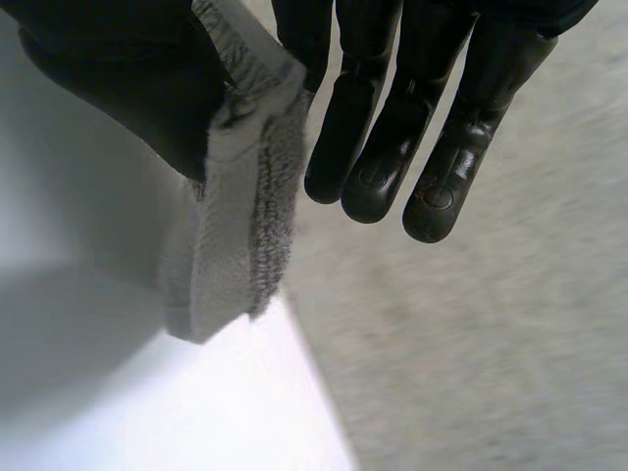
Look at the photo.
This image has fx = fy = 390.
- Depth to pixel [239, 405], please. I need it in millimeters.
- 441 millimeters.
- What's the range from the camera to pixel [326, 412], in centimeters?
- 60.1 centimeters.
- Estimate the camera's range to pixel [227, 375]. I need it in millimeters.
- 438 millimeters.
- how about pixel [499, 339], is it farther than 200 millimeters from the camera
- Yes.
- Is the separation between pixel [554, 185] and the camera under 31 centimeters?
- No.
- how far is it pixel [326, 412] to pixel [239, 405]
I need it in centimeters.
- 20.9 centimeters.
